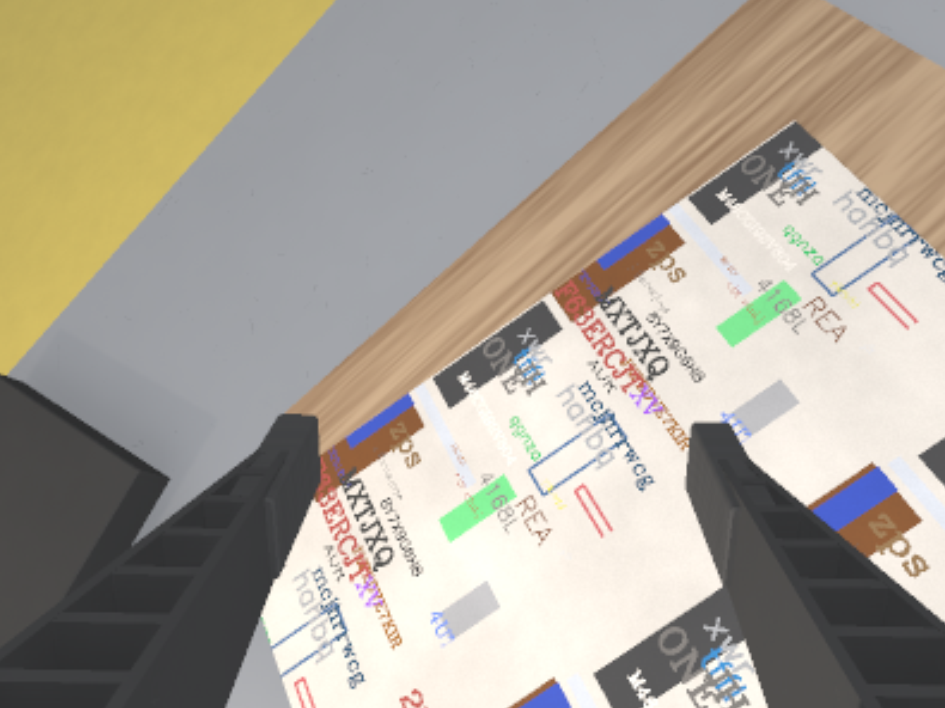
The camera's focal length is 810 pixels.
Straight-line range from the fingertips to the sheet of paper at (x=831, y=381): 157 mm.
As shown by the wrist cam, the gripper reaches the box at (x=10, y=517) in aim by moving down.
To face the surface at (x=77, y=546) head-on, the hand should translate 188 mm to the left and 121 mm down.
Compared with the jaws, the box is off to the left.
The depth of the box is 373 mm.
